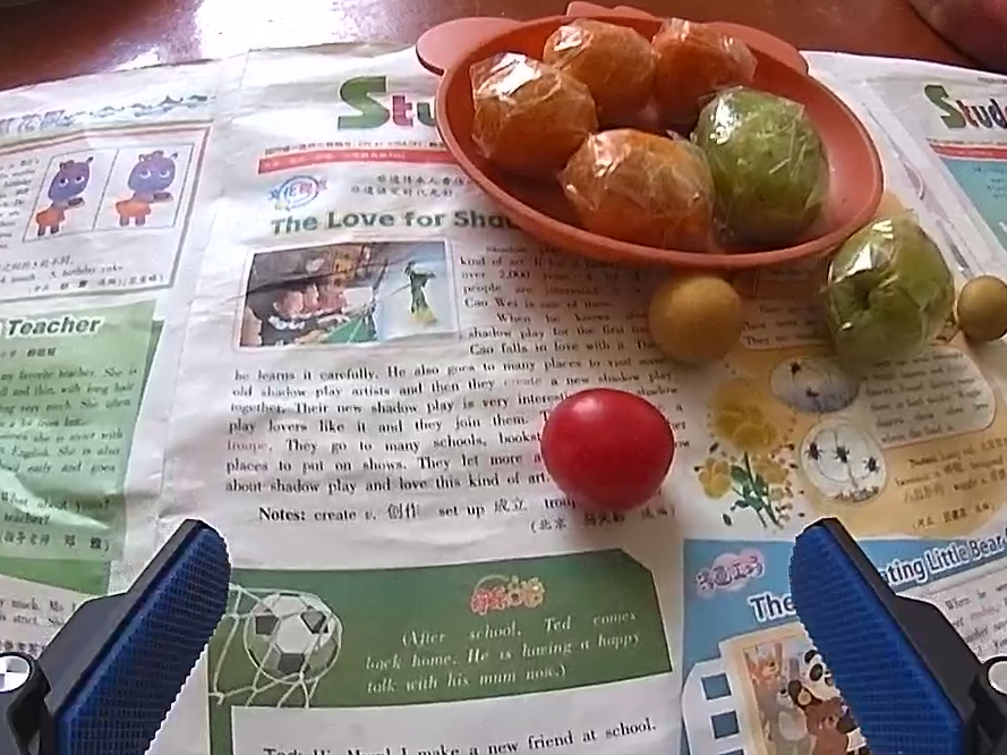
Q1. Treated as a south-up map, would the small yellow-brown fruit at pixel (698, 315) lie to the south of the red tomato at pixel (609, 448)?
A1. yes

Q2. After the wrist spins the camera 180 degrees about its viewing axis, where does the small yellow-brown fruit at pixel (698, 315) appear, left or right?
A2. left

